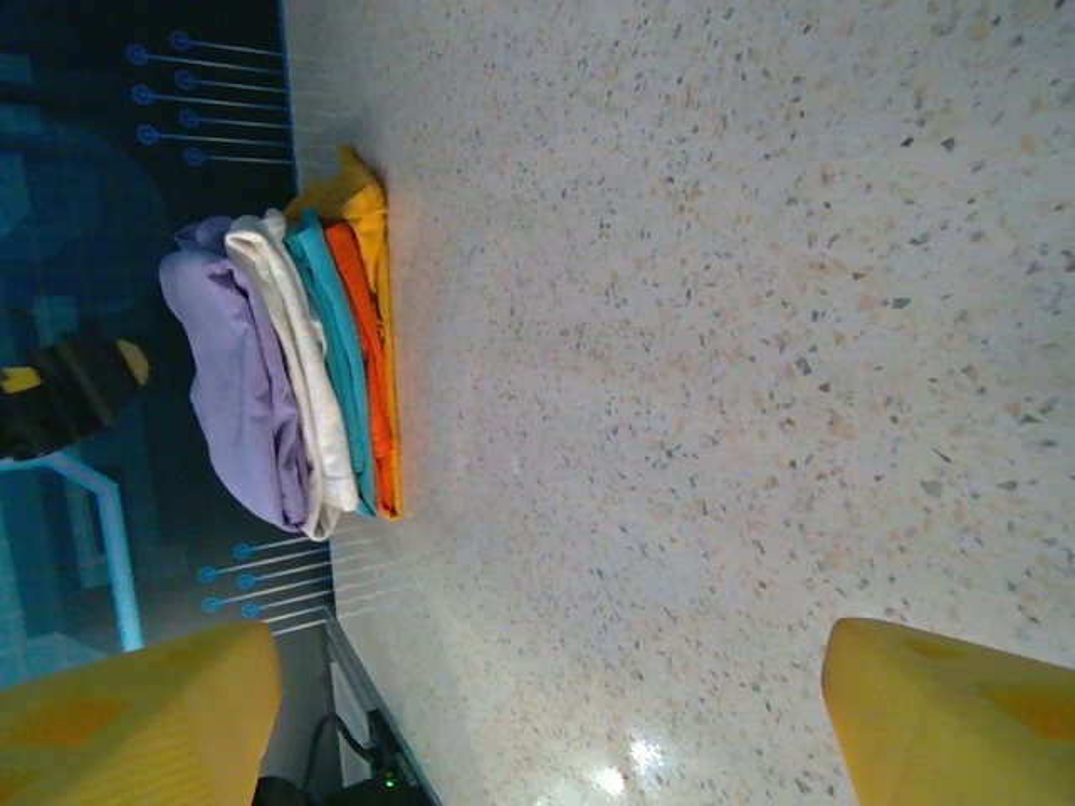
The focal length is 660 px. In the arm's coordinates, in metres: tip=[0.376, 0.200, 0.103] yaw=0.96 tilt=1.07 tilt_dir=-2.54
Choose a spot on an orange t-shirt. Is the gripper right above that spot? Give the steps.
Orange t-shirt: at (338, 234)
Spot straight below the gripper: (925, 537)
Offset right in the image ≈ -0.351 m
Offset up in the image ≈ 0.099 m
Image right, in the arm's axes = (cos(yaw), sin(yaw)) = (cos(0.96), sin(0.96)) = (0.574, 0.819)
Image up, in the arm's axes = (-sin(yaw), cos(yaw)) = (-0.819, 0.574)
Move = offset right × image right + offset up × image up = -0.351 × (0.574, 0.819) + 0.099 × (-0.819, 0.574) = (-0.283, -0.231) m
Goal = tip + move = (0.376, 0.200) + (-0.283, -0.231) = (0.093, -0.031) m
Length of the move = √((-0.283)² + (-0.231)²) = 0.365 m
Lined up (within 0.02 m)? 0.365 ≥ 0.02, so no
